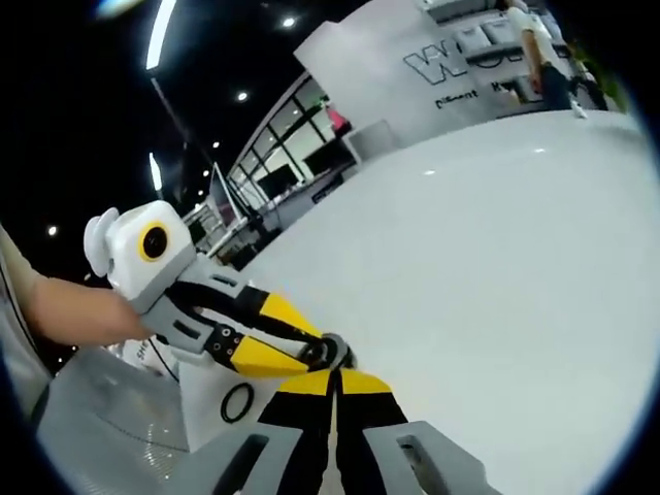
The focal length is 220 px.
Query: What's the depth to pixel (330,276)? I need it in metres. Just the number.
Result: 0.270
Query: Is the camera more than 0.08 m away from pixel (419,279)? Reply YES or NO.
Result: YES
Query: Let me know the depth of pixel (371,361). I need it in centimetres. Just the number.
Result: 13.5
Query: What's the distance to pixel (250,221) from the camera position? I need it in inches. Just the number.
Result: 29.9
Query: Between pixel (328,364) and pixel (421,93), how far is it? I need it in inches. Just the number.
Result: 95.8
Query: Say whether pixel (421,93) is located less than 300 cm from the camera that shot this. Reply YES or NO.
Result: YES
